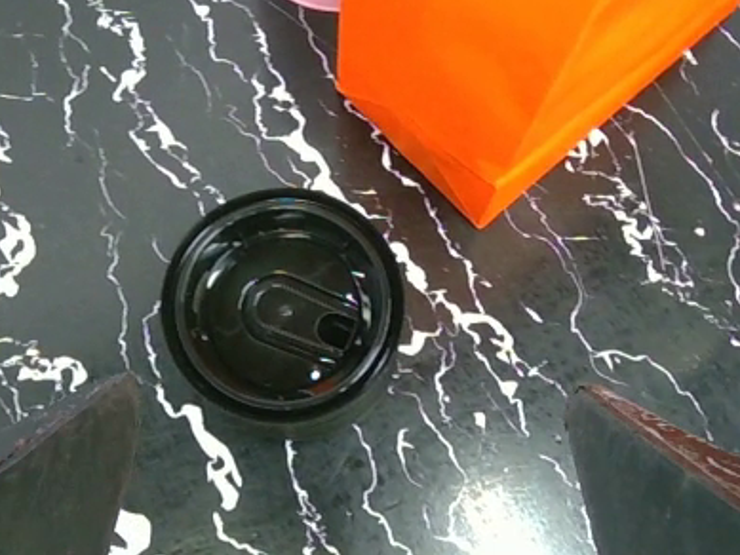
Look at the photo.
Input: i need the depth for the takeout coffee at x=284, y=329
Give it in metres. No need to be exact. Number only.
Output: 0.29
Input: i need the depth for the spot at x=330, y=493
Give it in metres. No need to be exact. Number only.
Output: 0.34
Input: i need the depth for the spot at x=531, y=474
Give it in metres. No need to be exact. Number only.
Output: 0.34
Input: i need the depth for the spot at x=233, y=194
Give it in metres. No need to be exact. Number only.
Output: 0.38
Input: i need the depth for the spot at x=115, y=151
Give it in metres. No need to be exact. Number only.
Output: 0.39
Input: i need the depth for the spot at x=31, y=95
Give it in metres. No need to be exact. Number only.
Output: 0.39
